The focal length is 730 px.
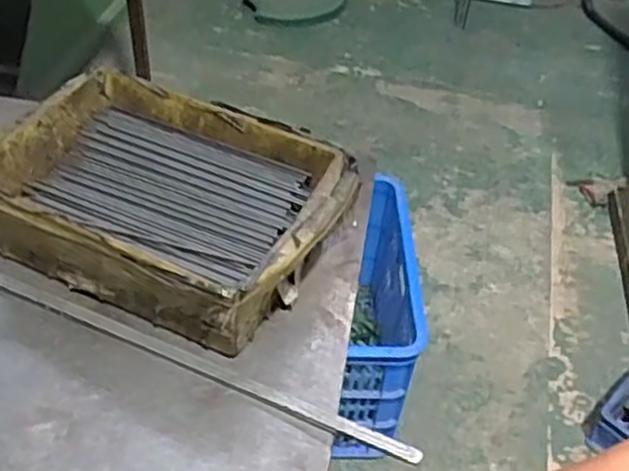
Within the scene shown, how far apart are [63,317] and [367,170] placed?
1.010ft

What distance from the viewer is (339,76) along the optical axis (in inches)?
80.33

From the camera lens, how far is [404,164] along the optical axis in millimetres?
1783

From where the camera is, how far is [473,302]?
1.493m

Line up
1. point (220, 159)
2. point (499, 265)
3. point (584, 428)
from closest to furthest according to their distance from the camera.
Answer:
point (220, 159) < point (584, 428) < point (499, 265)

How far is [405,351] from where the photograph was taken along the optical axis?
3.376 feet

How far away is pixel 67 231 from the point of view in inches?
19.33

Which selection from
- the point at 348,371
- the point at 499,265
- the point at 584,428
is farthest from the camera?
the point at 499,265

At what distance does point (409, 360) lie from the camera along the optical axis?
3.412 ft

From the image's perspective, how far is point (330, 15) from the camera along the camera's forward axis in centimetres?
230.9

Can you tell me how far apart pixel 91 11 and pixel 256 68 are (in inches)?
19.76

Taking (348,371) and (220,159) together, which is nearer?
(220,159)

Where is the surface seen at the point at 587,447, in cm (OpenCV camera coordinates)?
(47.0, 36.5, 125.3)

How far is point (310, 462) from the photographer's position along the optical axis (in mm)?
467

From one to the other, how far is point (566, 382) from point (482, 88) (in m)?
0.992

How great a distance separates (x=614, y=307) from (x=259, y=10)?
4.647 feet

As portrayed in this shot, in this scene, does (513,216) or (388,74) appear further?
(388,74)

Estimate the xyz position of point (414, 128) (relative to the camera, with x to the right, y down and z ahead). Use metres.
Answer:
(0.259, -0.278, 1.887)

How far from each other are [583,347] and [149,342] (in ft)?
3.693

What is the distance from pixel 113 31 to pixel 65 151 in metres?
1.621

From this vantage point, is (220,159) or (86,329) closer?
(86,329)

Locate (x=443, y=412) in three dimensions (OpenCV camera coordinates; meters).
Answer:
(0.230, 0.316, 1.303)

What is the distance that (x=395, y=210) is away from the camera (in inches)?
51.36
